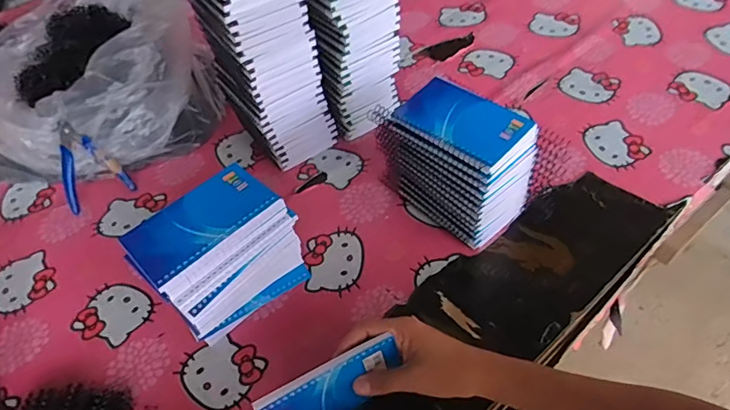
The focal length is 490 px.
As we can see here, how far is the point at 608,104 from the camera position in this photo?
2.370 ft

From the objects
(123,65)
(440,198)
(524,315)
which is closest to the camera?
(524,315)

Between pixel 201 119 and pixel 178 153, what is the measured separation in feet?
0.194

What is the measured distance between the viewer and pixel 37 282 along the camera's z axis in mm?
620

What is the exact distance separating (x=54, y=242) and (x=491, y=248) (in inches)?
22.12

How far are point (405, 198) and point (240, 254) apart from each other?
0.798 ft

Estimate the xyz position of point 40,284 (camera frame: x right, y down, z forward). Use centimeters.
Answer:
(-40.0, 9.9, 61.8)

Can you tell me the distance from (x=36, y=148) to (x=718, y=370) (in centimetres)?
171.7

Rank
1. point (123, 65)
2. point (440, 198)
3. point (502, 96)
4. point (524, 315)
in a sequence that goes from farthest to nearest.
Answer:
point (502, 96), point (123, 65), point (440, 198), point (524, 315)

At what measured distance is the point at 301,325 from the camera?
21.23 inches

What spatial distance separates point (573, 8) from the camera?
0.875 m

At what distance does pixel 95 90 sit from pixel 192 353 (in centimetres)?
36.0

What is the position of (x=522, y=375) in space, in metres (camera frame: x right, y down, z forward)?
(0.139, 0.150, 0.421)

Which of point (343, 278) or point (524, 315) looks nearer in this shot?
point (524, 315)

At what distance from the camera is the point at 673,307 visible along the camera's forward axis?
1.465m

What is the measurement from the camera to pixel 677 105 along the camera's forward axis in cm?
71.0

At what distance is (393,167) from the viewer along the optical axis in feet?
2.042

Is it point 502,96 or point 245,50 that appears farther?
point 502,96

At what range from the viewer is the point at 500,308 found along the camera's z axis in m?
0.524

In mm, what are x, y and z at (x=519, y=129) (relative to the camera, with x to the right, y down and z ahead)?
(159, -77, 503)

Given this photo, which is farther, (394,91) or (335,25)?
(394,91)

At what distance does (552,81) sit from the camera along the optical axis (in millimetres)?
764

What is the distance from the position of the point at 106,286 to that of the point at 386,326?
37.0cm
